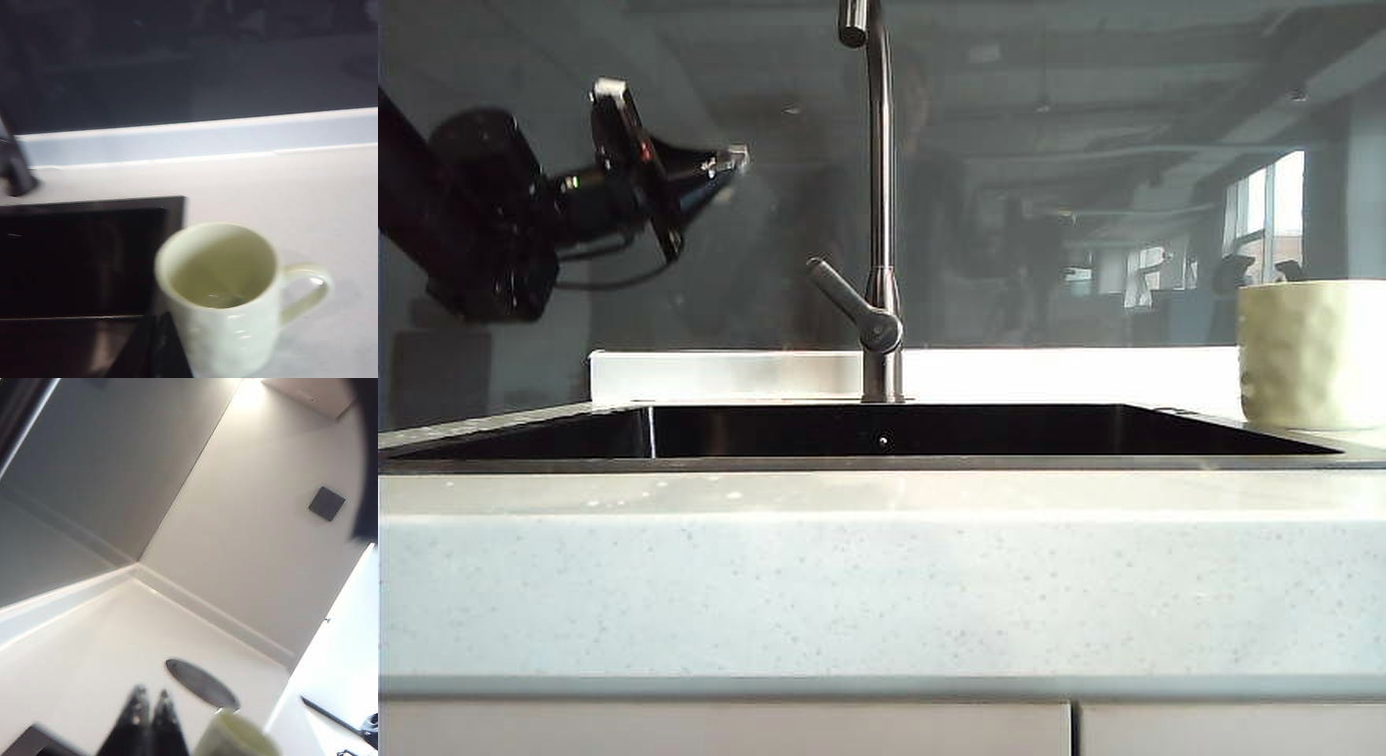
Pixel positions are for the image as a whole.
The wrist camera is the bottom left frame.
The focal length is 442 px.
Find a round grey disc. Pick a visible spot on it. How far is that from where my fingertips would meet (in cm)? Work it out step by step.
Where the fingertips would meet: at (151, 706), depth ~ 9.5 cm
Round grey disc: at (201, 683), depth ~ 86.2 cm
Ahead = object depth - fingertip depth = 86.2 - 9.5 = 76.7 cm
Right of the fingertips ~ 2.2 cm
Down from the fingertips ~ 26.2 cm
Distance = sqrt(ahead**2 + right**2 + down**2) = sqrt(76.7**2 + 2.2**2 + 26.2**2) = 81.1 cm
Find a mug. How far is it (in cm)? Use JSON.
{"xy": [237, 745], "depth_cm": 47.4}
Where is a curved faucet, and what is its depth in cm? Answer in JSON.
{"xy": [21, 421], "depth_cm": 21.3}
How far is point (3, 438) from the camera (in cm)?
21.1
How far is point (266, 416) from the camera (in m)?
1.402
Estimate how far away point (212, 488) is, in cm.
141.4
